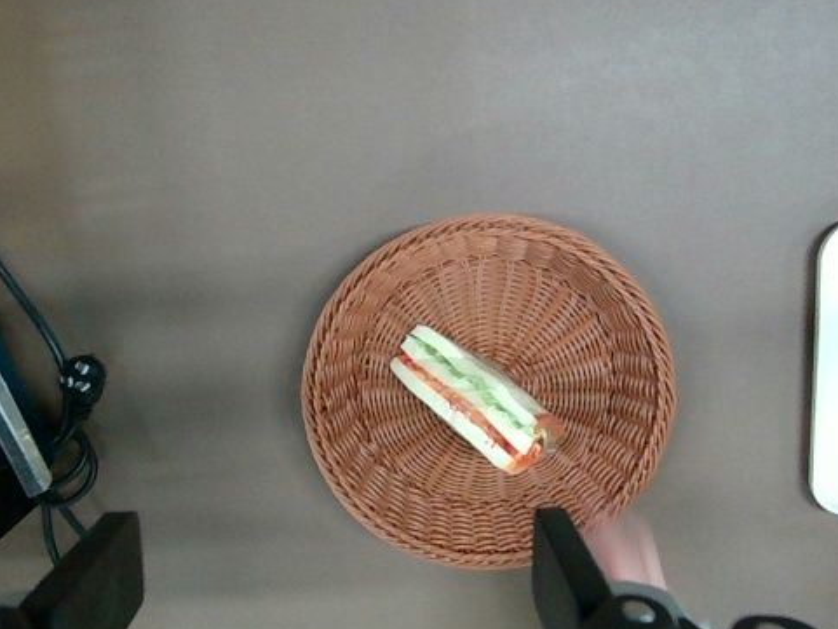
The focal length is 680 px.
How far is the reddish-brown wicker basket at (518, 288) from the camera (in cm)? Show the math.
True size ≈ 28.9 cm
Edge pixels: (327, 476), (645, 297)
Apparent size = √((645 − 327)² + (476 − 297)²) = 365 px
Distance from the camera = focal length × true size / apparent size = 680 × 28.9 / 365 = 53.8 cm
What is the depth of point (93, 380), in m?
0.571
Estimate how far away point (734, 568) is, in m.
0.623
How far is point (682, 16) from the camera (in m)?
0.524
